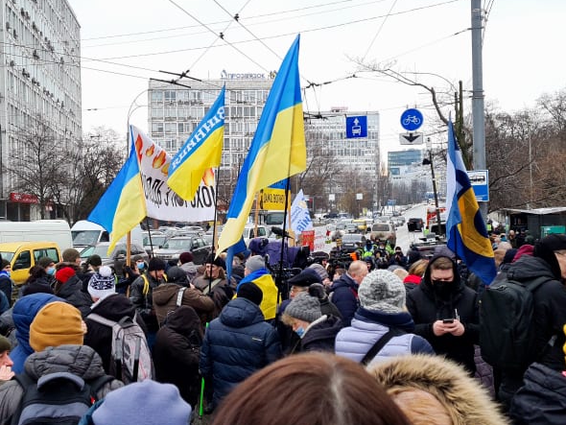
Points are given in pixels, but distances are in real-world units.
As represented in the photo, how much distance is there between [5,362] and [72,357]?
0.96 meters

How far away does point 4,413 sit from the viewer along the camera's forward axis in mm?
3260

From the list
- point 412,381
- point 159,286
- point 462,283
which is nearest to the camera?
point 412,381

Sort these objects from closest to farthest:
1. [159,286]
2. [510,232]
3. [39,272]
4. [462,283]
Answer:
[462,283] < [159,286] < [39,272] < [510,232]

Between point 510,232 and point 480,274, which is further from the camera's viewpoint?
point 510,232

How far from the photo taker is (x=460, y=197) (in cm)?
742

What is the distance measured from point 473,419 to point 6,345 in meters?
3.03

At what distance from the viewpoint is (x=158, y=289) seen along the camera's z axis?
7.57 meters

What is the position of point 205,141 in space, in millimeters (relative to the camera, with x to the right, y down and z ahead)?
(-998, -914, 8949)

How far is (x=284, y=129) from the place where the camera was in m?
6.80

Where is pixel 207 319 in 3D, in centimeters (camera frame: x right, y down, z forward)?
(-83, 118, 765)

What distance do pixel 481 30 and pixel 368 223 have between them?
50.0 meters

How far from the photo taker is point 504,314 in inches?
190

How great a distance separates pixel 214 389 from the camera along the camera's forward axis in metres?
5.91

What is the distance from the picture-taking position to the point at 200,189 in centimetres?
1133

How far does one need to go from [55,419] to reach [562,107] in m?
81.8

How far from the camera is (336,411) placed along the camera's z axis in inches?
44.3

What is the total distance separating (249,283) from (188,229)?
1040 inches

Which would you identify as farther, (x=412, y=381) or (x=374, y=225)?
(x=374, y=225)

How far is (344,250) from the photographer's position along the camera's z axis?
18854 mm

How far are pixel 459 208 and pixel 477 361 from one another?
6.01ft

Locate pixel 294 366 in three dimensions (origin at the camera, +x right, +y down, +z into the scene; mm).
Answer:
(19, 262, 1193)

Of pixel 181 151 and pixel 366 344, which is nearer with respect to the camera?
pixel 366 344
